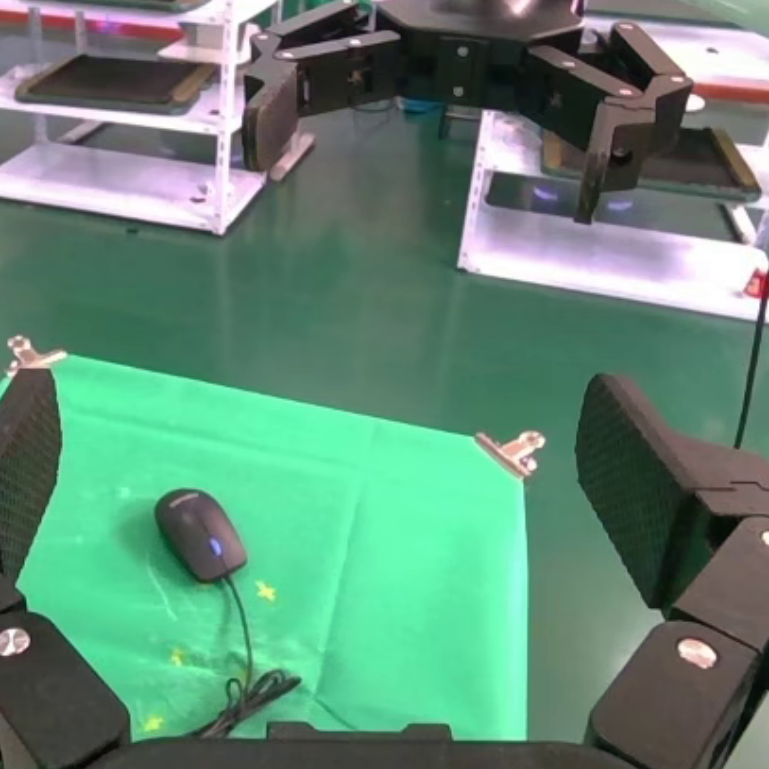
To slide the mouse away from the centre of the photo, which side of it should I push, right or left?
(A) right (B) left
(A) right
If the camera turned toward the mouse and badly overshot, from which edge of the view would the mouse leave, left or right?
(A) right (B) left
(A) right
